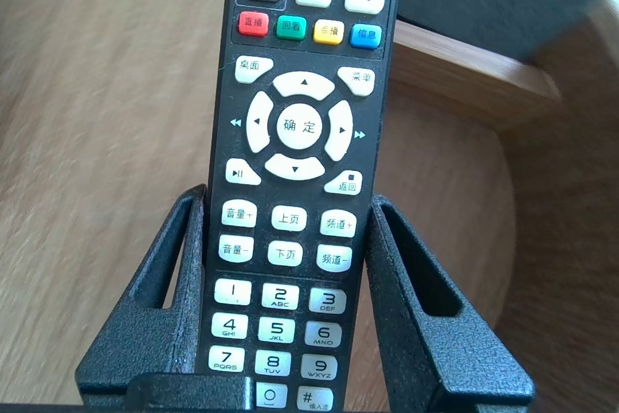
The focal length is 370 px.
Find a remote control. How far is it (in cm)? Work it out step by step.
Position in the image: (305, 47)
Edge pixels: (208, 193), (369, 208)
Apparent size = √((369 - 208)² + (208 - 193)²) = 162 px
Real size ≈ 4.7 cm
Distance = focal length · real size / apparent size = 370 · 4.7 / 162 = 10.7 cm
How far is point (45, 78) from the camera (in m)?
0.208
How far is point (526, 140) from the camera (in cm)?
23.9
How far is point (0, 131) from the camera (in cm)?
20.8
